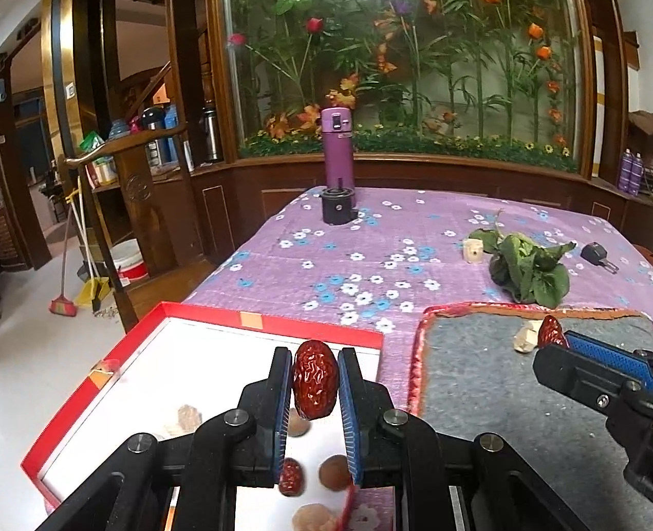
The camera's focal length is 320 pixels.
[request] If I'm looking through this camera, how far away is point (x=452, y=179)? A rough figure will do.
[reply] 1.32m
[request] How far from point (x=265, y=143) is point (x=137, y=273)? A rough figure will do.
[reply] 1.03m
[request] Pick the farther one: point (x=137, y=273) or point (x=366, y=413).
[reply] point (x=137, y=273)
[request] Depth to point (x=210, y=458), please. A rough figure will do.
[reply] 0.06m
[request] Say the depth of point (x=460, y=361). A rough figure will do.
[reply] 0.28m
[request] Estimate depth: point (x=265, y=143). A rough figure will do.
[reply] 1.46m
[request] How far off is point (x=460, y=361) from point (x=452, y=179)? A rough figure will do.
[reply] 1.23m
